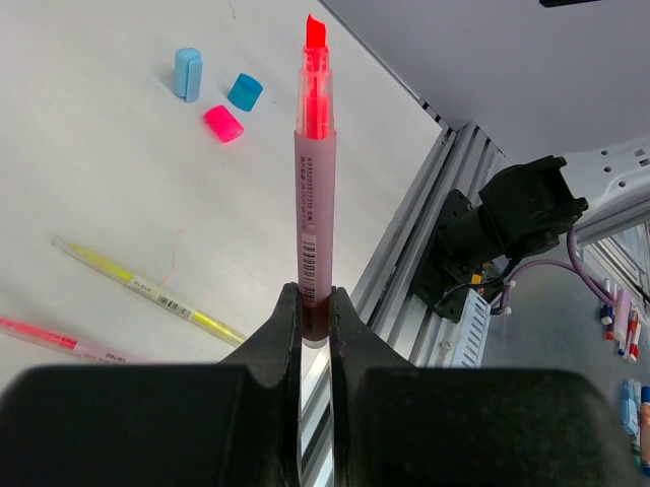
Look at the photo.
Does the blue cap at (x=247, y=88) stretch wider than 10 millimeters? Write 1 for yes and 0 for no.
1
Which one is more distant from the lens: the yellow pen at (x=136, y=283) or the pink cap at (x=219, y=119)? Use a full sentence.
Between the pink cap at (x=219, y=119) and the yellow pen at (x=136, y=283), the one that lies farther from the camera is the pink cap.
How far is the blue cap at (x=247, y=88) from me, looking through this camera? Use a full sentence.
From where the picture was taken, the blue cap at (x=247, y=88) is about 384 millimeters away.
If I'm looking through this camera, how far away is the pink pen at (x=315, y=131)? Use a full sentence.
The distance from the camera to the pink pen at (x=315, y=131) is 98 millimeters.
